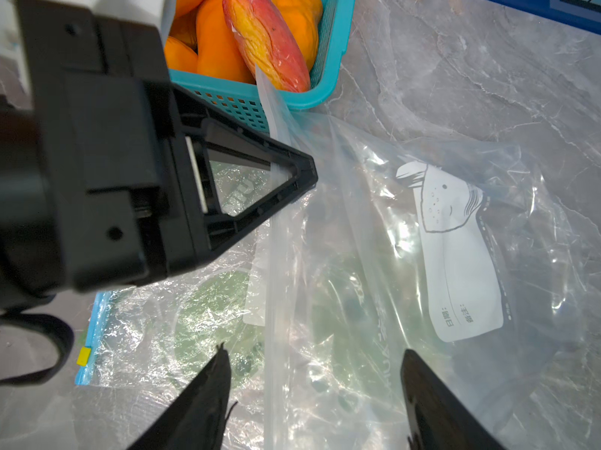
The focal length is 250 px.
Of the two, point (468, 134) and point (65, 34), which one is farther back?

Point (468, 134)

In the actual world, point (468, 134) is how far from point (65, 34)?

About 387 mm

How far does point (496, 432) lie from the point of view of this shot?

About 242 mm

